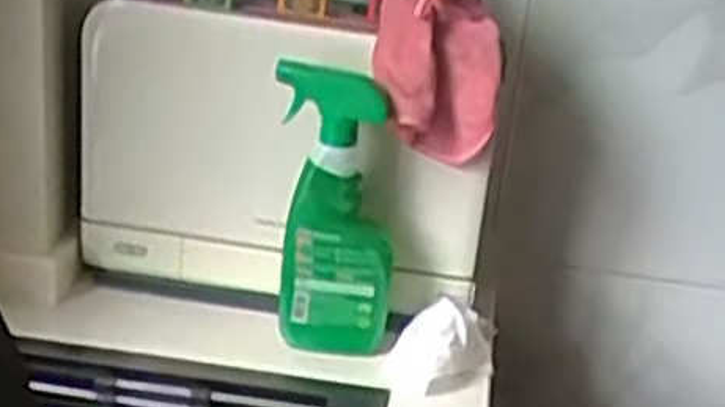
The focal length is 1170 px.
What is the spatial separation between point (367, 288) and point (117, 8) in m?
0.328

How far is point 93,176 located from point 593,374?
57.8 cm

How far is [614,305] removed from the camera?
1229mm

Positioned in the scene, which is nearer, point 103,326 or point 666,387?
point 103,326

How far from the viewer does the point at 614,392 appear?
1.298 meters

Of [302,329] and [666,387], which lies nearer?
[302,329]

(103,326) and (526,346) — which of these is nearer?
(103,326)

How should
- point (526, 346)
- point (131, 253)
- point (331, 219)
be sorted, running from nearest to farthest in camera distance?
1. point (331, 219)
2. point (131, 253)
3. point (526, 346)

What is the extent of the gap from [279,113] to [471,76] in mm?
166

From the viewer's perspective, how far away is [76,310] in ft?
3.574

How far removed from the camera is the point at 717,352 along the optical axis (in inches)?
48.70

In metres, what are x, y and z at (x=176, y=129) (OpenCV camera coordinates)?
(-0.164, -0.065, 1.054)

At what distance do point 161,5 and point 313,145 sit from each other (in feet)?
0.598

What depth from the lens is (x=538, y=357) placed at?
125.5 centimetres

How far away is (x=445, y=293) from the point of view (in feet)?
3.526

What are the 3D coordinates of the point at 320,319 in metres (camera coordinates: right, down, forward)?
(-0.038, 0.103, 1.038)

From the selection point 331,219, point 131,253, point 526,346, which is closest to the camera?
point 331,219

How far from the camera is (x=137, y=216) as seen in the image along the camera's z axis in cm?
109.6

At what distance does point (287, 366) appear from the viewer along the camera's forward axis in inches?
40.01

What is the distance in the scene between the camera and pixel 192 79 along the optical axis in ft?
3.383

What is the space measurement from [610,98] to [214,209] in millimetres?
425

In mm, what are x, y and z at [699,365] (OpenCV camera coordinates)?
(367, 176, 1256)

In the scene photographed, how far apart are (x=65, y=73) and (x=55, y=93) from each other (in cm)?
2.1
